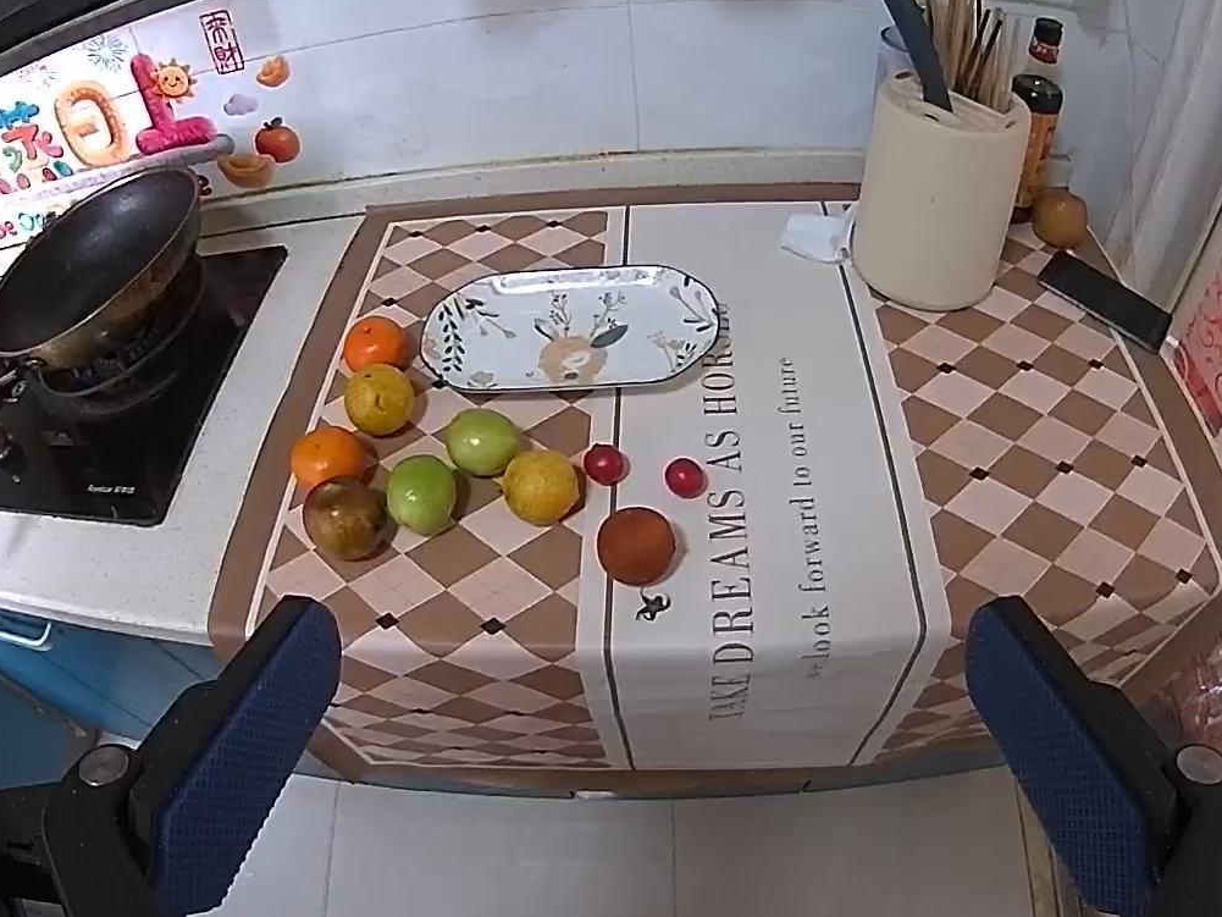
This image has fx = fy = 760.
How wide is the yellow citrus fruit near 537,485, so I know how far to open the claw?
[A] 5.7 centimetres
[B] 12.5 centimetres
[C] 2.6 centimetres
A
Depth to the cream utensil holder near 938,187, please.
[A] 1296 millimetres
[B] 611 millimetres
B
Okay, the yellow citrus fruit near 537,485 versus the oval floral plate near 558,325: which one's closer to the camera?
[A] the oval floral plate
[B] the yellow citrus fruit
B
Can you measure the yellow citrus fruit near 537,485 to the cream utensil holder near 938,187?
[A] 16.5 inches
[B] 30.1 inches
A
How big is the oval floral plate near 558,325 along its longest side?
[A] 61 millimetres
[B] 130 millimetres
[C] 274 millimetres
C
